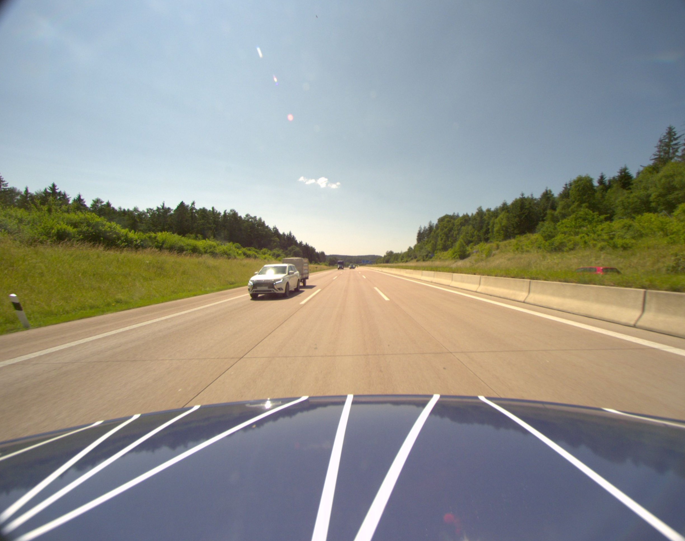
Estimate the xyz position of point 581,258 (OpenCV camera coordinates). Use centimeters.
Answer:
(3396, -174, 3495)

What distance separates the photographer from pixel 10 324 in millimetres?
8814

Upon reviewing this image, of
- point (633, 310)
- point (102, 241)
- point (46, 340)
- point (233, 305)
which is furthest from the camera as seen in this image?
point (102, 241)

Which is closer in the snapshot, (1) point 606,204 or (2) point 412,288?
(2) point 412,288

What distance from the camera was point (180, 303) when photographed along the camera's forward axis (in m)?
12.7

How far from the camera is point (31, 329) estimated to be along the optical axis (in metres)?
8.20

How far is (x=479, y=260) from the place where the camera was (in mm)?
64391

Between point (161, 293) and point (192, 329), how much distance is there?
1136 centimetres

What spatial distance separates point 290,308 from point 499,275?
9.38m

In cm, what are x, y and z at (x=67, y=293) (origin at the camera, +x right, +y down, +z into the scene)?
(-1221, 103, 1182)

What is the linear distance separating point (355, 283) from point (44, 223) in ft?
77.2

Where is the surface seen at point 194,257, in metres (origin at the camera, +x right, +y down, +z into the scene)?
(-15.69, -1.38, 27.77)

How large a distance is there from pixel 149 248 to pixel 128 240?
5.82 ft

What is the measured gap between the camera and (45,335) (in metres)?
7.20

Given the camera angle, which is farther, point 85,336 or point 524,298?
point 524,298

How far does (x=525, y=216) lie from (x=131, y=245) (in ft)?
279

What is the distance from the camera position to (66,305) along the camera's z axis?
11129 mm

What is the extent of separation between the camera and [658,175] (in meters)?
36.7

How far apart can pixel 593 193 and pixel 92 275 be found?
77.0 metres

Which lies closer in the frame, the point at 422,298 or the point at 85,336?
the point at 85,336

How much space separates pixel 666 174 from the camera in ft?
118

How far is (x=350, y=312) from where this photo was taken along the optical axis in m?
8.73

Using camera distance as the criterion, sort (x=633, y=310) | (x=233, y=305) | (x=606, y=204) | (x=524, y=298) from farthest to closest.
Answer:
(x=606, y=204), (x=233, y=305), (x=524, y=298), (x=633, y=310)
